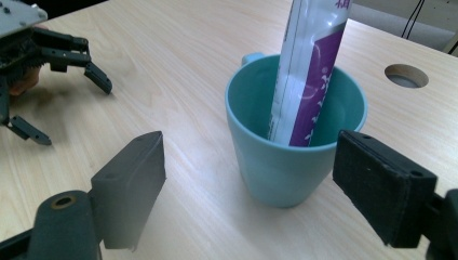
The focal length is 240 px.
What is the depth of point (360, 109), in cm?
14.7
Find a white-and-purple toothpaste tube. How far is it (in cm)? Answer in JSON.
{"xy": [319, 16], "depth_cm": 14.0}
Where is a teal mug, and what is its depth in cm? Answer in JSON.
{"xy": [283, 170], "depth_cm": 14.2}
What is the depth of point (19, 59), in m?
0.25
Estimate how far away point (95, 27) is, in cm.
44.4
